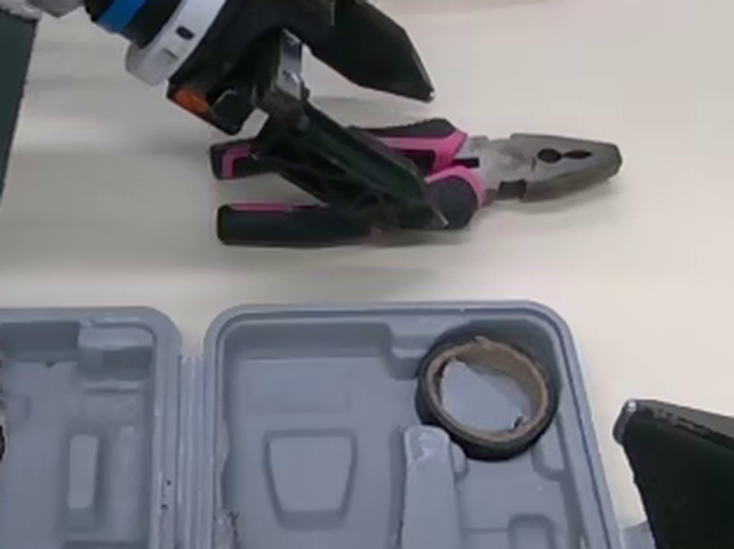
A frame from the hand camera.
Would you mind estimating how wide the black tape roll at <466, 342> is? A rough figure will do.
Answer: 4 cm.
